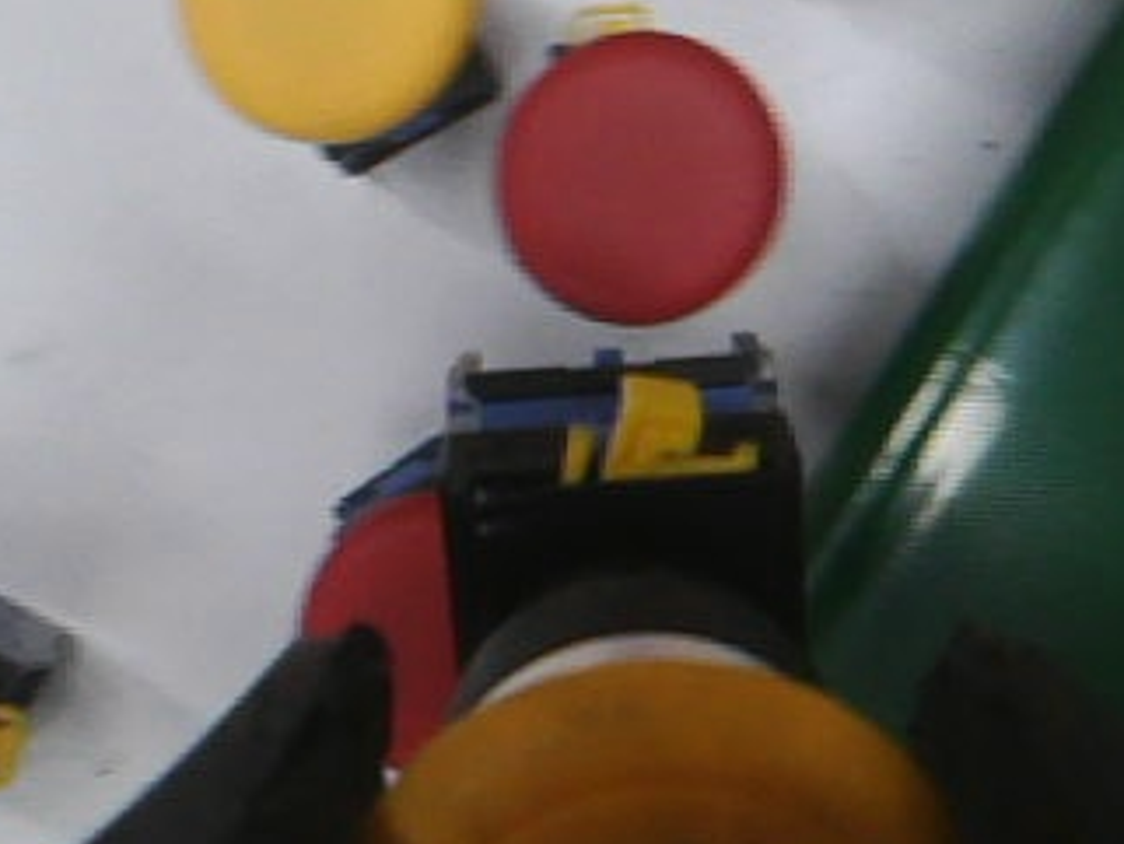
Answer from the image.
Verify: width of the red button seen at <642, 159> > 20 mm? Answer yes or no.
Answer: Yes
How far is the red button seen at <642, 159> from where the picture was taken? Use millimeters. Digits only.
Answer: 221
